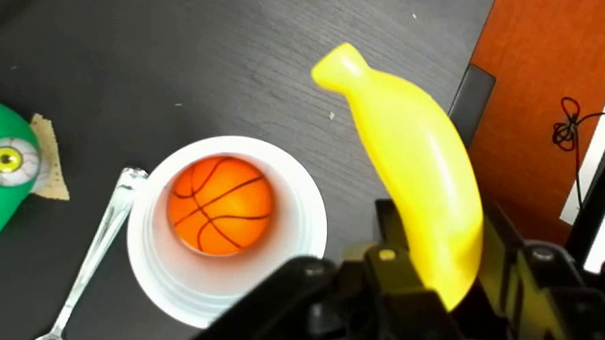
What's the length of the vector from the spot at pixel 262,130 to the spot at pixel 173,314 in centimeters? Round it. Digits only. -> 16
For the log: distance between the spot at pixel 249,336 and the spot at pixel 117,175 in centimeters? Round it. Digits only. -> 28
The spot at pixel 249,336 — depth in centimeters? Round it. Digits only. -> 10
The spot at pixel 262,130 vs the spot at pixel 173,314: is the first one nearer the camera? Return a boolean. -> false
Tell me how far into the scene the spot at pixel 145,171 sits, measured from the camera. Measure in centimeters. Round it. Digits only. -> 36
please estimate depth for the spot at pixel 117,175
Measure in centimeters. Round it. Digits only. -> 35
